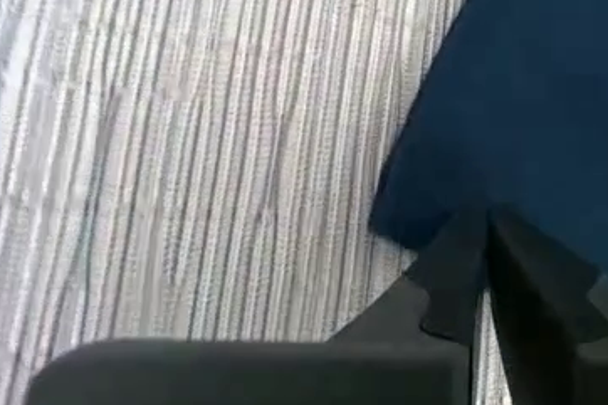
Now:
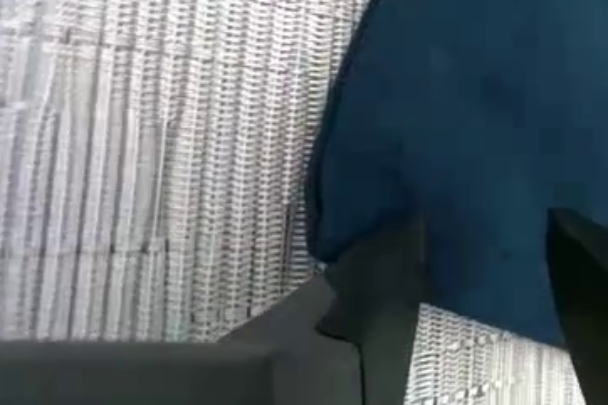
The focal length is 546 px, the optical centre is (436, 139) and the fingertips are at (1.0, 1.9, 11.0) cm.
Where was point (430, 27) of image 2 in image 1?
[515, 38]
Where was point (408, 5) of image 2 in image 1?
[489, 20]
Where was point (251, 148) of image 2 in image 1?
[349, 140]
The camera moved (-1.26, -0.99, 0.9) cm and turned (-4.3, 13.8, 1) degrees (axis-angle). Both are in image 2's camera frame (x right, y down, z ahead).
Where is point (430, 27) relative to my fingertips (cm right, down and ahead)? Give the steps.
Same point in image 1: (515, 38)
Lens distortion: small
Without the rotation = (515, 38) rotated by (4.3, -13.8, -1) degrees = (381, -5)
Disparity in x = 381 - 430 = -49 px
Pixels from centre = 381 - 436 = -55 px
Depth = (focal length · move right - pixels from centre · move ahead) / disparity = (546 · (-1.26) - (-55) · 0.9) / (-49) = (-687.96 - (-49.5)) / (-49) = -638.46 / (-49) = 13.0 cm
Right of the camera = (x - centre x) · depth / focal length = (430 - 436) · 13.0 / 546 = -0.1 cm
Down from the camera = (y - centre y) · depth / focal length = (27 - 139) · 13.0 / 546 = -2.7 cm
Offset = (right, down, depth) - fingertips = (-0.1, -2.7, 13.0) - (1.0, 1.9, 11.0) = (-1.1, -4.6, 2.0) cm
Between the fingers? no
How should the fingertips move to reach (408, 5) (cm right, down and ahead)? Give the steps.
Same point in image 1: (489, 20)
Lens distortion: small
Without the rotation = (489, 20) rotated by (4.3, -13.8, -1) degrees = (354, -25)
Disparity in x = 354 - 408 = -54 px
Pixels from centre = 354 - 436 = -82 px
Depth = (focal length · move right - pixels from centre · move ahead) / disparity = (546 · (-1.26) - (-82) · 0.9) / (-54) = (-687.96 - (-73.8)) / (-54) = -614.16 / (-54) = 11.4 cm
Right of the camera = (x - centre x) · depth / focal length = (408 - 436) · 11.4 / 546 = -0.6 cm
Down from the camera = (y - centre y) · depth / focal length = (5 - 139) · 11.4 / 546 = -2.8 cm
Offset = (right, down, depth) - fingertips = (-0.6, -2.8, 11.4) - (1.0, 1.9, 11.0) = (-1.6, -4.7, 0.4) cm
Between the fingers? no
